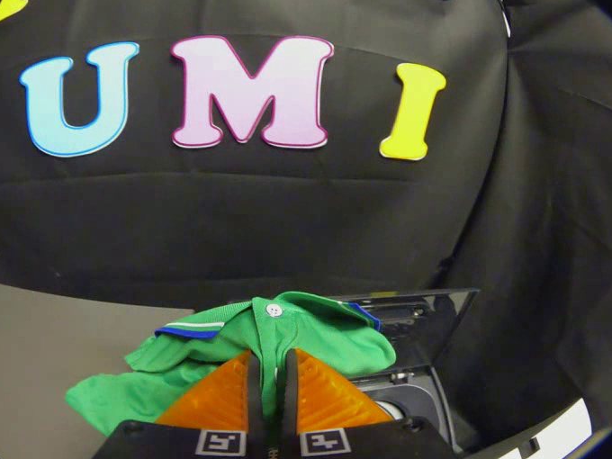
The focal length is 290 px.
How far does the green polo shirt at pixel (233, 347) sit from the washing machine lid at pixel (436, 320)?
(1) 364 millimeters
(2) 229 millimeters
(1) 364 millimeters
depth of point (44, 224)
(1) 577 millimeters
(2) 1177 millimeters
(3) 2400 millimeters
(1) 577 millimeters
Is the washing machine lid at pixel (436, 320) more in the foreground than the green polo shirt at pixel (233, 347)?
(1) No
(2) Yes
(1) No
How far is point (44, 224) located from point (234, 375)?
(1) 838 millimeters
(2) 3707 millimeters
(3) 1376 millimeters
(4) 2258 millimeters
(1) 838 millimeters
Report the depth value at point (234, 375).
(1) 181 millimeters
(2) 107 millimeters
(2) 107 millimeters
How much farther from the viewer is point (341, 156) than point (390, 397)?
(1) 246 millimeters
(2) 158 millimeters
(1) 246 millimeters
